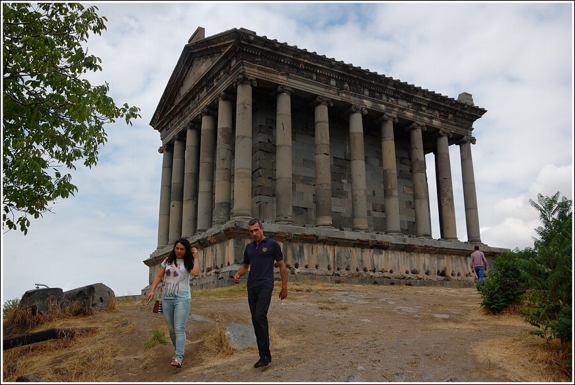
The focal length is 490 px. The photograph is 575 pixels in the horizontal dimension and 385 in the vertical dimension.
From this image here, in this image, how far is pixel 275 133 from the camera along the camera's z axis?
21453 mm

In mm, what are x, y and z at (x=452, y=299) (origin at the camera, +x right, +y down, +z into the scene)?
(5145, 3351, 15305)

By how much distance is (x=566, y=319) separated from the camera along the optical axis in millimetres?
6648

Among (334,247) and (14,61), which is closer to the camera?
(14,61)

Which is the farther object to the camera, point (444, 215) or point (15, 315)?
point (444, 215)

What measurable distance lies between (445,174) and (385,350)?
18659 millimetres

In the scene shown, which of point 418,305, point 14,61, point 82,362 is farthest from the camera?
point 418,305

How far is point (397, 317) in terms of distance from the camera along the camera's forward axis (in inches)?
464

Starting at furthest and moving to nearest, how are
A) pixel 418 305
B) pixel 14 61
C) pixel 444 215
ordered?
pixel 444 215 → pixel 418 305 → pixel 14 61

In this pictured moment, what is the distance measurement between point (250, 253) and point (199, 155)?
18.1m

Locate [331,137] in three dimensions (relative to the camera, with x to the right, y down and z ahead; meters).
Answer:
(2.14, -2.65, 23.88)

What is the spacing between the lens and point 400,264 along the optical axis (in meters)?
20.8

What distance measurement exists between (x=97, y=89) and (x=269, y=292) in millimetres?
6227

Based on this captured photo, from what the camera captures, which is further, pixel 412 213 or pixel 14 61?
pixel 412 213

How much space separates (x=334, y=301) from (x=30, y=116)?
28.6 feet

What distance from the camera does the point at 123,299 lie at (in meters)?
16.8

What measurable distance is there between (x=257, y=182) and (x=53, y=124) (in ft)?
37.8

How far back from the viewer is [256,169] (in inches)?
838

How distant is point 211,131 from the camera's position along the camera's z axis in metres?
22.5

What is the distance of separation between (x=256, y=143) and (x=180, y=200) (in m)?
5.58

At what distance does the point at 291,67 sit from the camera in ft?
68.6

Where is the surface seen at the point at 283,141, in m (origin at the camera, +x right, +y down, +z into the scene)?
(-0.15, -2.06, 19.75)

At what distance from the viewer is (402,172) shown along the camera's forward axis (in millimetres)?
26078
